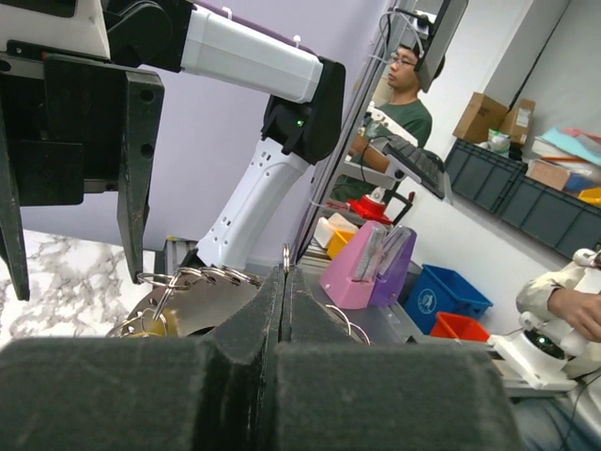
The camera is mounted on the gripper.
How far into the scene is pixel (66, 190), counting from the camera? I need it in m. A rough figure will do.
Approximately 0.24 metres.
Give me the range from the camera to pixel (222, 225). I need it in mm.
Maybe 508 millimetres.
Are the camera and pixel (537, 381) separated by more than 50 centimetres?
yes
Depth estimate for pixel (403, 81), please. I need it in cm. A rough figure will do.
Around 165 centimetres.
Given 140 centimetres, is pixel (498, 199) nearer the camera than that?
no
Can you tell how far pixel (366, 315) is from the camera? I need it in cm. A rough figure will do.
Estimated at 86 centimetres.
